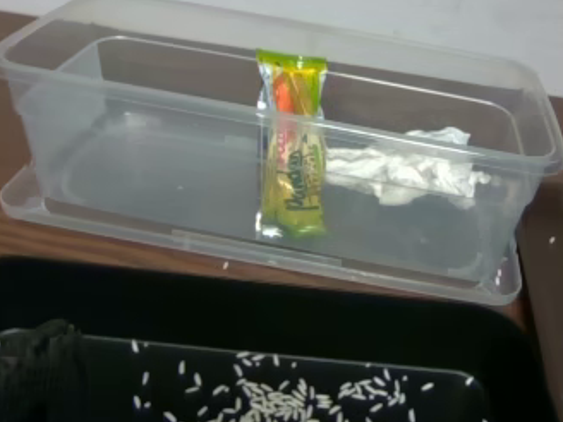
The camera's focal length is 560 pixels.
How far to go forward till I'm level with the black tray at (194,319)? 5.5 in from the fingertips.
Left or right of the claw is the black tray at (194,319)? Left.
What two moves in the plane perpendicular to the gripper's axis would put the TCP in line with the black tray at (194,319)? The gripper should go 2.9 in left and 4.9 in down.
